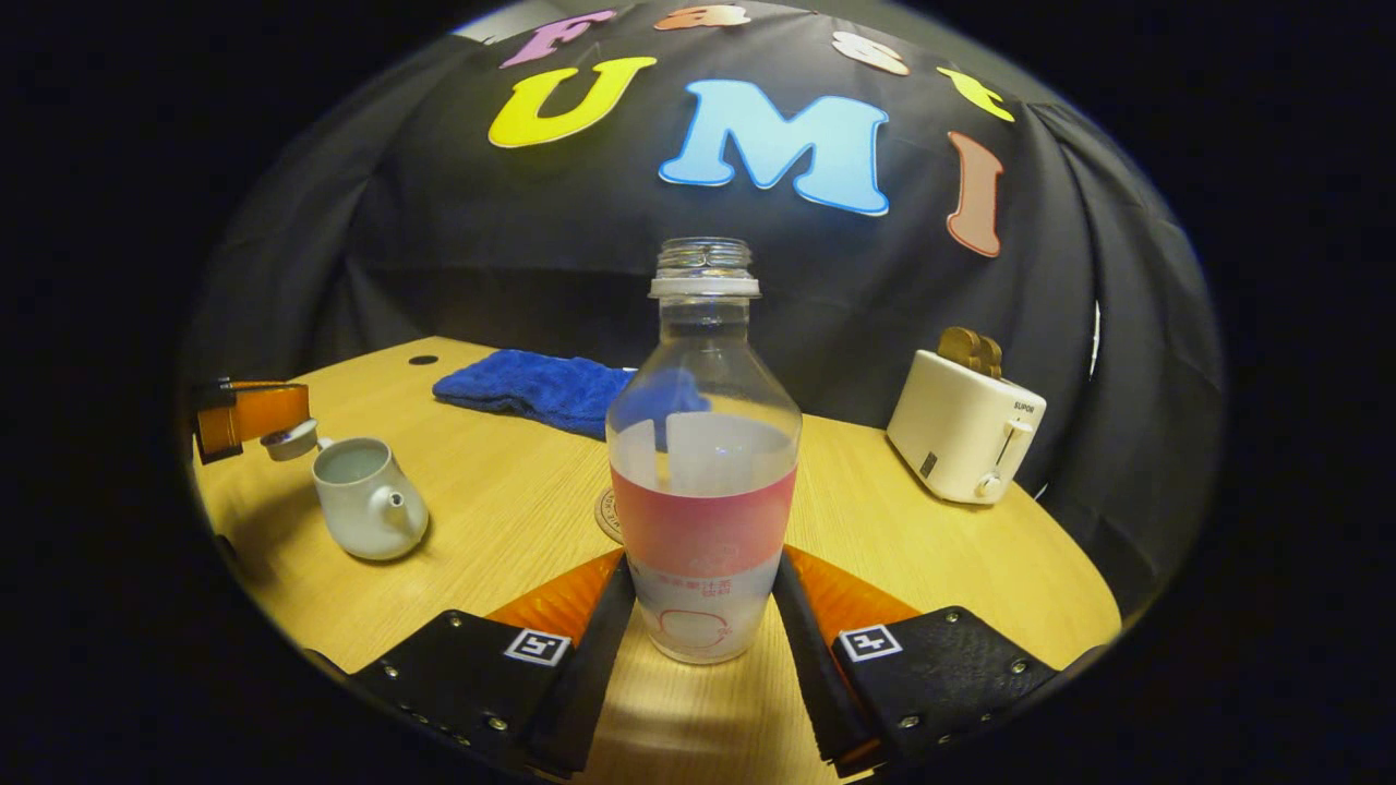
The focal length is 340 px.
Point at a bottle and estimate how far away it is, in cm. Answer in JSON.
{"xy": [705, 412], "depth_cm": 8.9}
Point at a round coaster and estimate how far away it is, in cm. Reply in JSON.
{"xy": [608, 521], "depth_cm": 23.2}
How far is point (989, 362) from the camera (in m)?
0.30
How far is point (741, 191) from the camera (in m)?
0.42
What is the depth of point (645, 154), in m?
0.41
